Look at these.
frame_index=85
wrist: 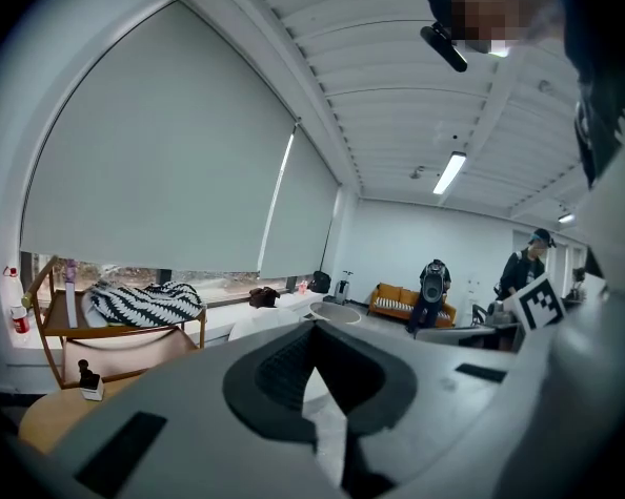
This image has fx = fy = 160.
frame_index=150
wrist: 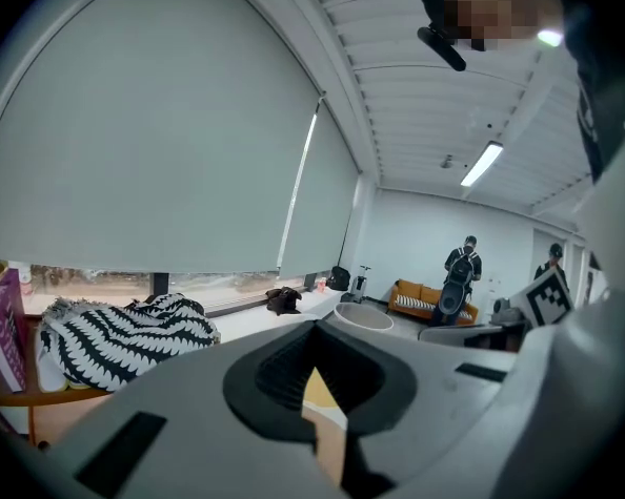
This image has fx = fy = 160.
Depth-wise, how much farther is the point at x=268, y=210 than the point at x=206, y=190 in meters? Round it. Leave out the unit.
0.4

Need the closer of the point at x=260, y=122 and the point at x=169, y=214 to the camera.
point at x=169, y=214

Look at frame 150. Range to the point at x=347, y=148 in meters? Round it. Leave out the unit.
2.1

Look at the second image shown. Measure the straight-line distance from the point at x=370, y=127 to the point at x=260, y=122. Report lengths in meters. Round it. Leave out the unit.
1.9

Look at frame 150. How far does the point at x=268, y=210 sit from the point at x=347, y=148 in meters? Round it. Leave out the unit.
1.8

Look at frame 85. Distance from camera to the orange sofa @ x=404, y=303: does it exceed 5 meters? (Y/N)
N

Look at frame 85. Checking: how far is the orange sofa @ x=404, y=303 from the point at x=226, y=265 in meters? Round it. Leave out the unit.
3.4

